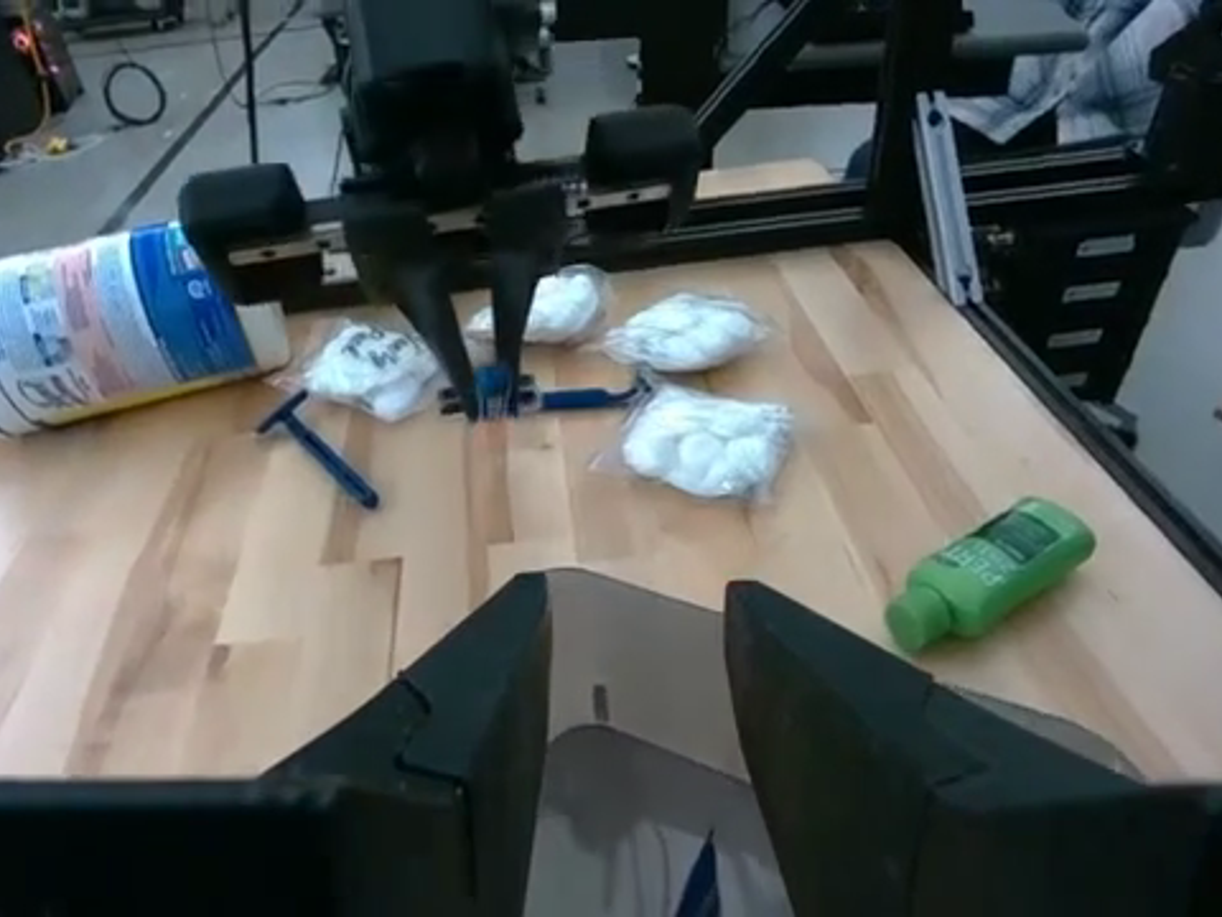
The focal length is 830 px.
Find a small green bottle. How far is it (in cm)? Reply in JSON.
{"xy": [1022, 551], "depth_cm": 34.8}
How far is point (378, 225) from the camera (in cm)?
28.7
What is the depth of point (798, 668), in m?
0.080
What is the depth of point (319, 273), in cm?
32.9
